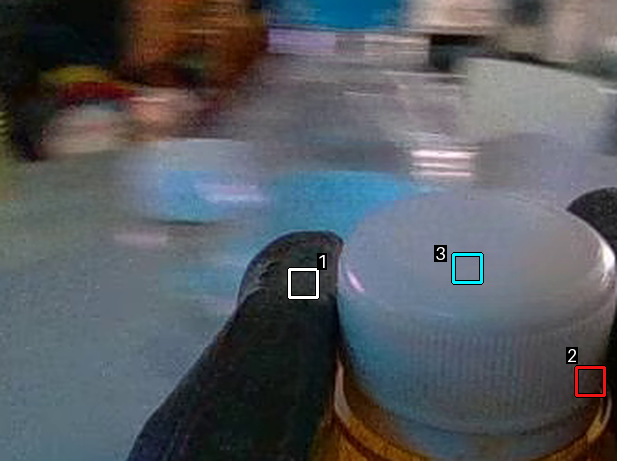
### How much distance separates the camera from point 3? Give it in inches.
2.8

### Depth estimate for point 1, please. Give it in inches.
3.1

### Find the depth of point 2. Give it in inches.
2.7

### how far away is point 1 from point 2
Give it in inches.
1.2

